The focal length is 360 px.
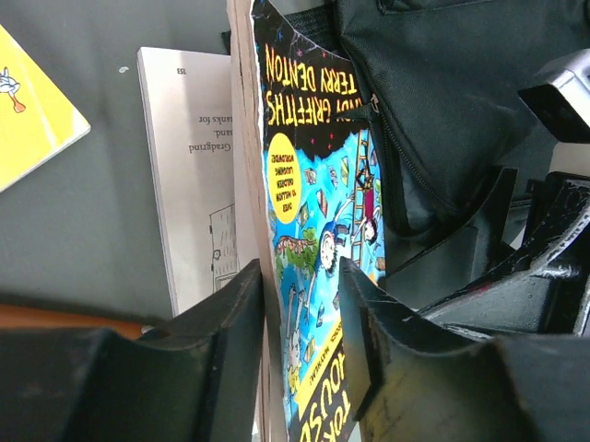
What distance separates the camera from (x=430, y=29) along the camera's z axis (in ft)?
0.740

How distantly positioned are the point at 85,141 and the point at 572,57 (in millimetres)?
229

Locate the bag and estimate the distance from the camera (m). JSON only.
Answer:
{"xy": [461, 83], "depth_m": 0.231}

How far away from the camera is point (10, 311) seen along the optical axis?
13.4cm

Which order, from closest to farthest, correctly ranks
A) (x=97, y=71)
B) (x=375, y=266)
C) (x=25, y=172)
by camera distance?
(x=25, y=172)
(x=97, y=71)
(x=375, y=266)

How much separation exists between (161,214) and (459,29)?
0.226 meters

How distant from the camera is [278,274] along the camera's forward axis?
0.414 feet

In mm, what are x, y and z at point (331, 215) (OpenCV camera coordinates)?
(15, -3, 168)

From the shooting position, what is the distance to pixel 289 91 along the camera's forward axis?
0.430 ft

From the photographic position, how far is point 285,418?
0.419ft

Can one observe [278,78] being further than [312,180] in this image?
No

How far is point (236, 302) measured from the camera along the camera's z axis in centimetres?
9.7

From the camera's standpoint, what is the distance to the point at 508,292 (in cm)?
16.4

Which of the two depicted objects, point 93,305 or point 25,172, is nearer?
point 25,172

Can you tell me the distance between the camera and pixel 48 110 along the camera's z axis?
123 millimetres

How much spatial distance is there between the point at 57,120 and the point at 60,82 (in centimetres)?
2.8

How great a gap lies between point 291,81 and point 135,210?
0.090 metres

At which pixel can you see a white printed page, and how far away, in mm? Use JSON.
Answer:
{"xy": [194, 184], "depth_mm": 175}

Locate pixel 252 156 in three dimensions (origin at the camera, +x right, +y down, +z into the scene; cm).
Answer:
(-1.5, -2.0, 11.3)
